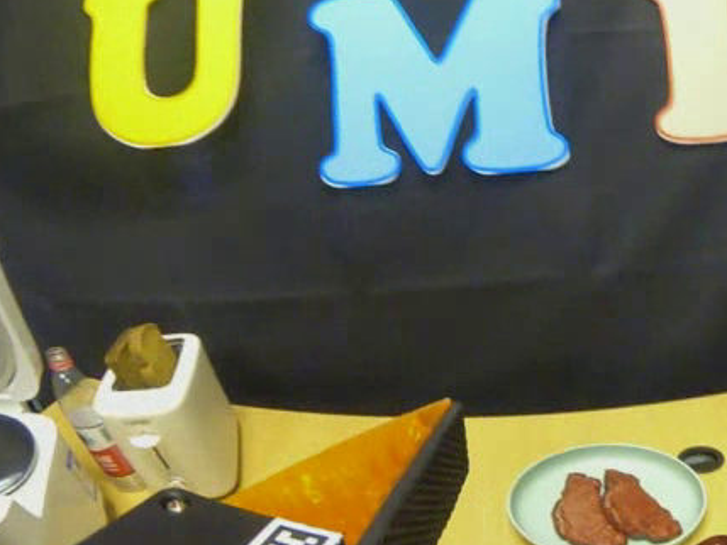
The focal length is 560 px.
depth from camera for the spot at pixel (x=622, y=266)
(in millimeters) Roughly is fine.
711 mm
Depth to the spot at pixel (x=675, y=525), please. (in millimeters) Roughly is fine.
412 mm
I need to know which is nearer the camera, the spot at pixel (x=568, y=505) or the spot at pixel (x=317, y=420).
The spot at pixel (x=568, y=505)
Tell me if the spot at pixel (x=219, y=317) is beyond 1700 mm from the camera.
No
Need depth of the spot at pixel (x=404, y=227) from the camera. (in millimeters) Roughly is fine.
775 mm
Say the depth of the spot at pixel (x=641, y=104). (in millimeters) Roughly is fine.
644 mm
